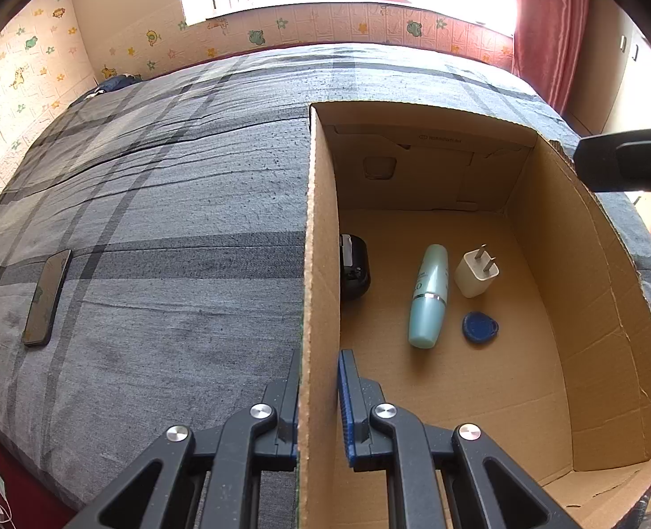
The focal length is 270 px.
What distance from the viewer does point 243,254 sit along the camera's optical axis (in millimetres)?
245

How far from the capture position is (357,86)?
0.475m

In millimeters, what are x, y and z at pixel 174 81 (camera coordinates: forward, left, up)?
(627, 468, 597)

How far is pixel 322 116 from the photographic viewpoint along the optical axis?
0.194 meters

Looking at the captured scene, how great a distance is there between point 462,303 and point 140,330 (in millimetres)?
281

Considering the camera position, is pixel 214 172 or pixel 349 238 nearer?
pixel 349 238

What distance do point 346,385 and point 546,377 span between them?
7.77 inches

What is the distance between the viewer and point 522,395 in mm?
155

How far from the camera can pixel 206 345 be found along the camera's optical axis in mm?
194

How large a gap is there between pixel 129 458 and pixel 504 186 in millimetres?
430

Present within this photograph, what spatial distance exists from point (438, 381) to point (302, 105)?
0.459 meters

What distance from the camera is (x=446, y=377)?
0.172 meters

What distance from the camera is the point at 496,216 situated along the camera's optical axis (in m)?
0.261

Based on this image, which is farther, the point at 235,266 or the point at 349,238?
the point at 235,266

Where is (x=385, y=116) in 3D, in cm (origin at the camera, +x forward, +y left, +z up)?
(19.3, -4.8, 11.9)

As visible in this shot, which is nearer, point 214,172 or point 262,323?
point 262,323

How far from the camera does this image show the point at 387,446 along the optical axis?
0.064m

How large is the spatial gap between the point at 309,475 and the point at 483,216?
291mm

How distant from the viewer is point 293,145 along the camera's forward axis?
1.147ft

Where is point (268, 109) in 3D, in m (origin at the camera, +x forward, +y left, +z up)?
(0.431, 0.099, 0.282)

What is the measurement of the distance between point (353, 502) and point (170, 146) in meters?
0.544

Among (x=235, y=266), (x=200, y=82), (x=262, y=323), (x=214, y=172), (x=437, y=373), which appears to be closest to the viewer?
(x=437, y=373)

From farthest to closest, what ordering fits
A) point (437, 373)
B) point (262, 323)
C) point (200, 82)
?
point (200, 82), point (262, 323), point (437, 373)
